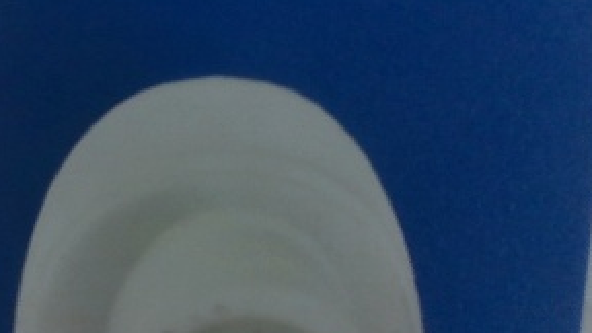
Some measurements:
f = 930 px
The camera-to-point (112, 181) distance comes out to 13.9cm.
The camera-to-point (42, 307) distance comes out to 13.4cm.
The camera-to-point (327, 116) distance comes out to 15.0cm.
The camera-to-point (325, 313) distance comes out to 12.9cm.
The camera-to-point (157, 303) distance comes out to 12.5cm.
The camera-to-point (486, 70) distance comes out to 14.7cm.
